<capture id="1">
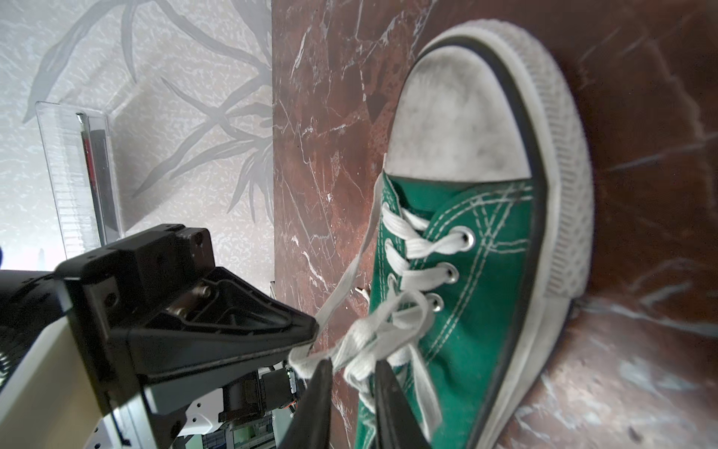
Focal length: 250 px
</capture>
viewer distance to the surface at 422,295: 4.5 inches
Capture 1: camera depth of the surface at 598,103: 3.4 inches
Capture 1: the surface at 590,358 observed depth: 3.7 inches
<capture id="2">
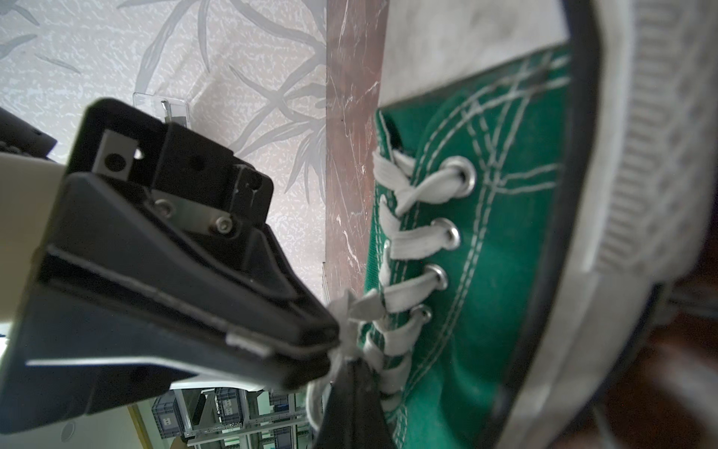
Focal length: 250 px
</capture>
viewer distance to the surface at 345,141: 15.0 inches
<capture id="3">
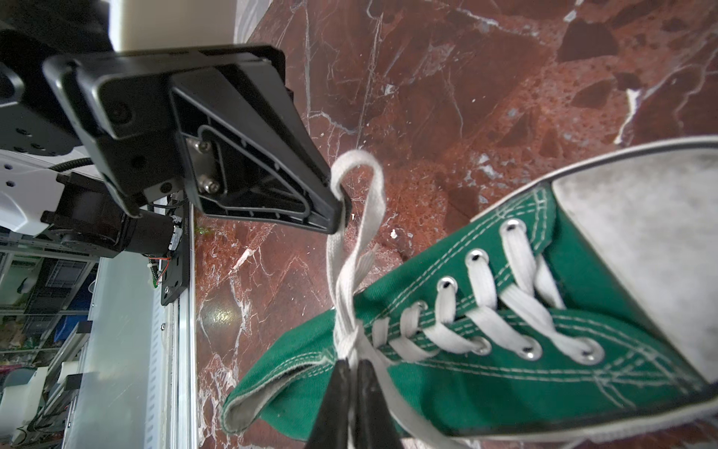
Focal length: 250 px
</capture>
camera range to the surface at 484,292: 4.1 inches
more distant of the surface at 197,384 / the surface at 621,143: the surface at 197,384
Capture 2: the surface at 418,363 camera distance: 3.6 inches
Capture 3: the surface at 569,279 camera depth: 3.6 inches
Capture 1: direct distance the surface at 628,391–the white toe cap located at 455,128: 4.0 inches
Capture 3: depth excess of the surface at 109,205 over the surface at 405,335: 8.4 inches
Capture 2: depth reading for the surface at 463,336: 2.8 inches
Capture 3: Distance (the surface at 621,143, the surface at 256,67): 7.0 inches
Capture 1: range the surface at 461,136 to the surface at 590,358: 3.5 inches
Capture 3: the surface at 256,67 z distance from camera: 4.6 inches
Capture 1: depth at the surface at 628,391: 3.3 inches
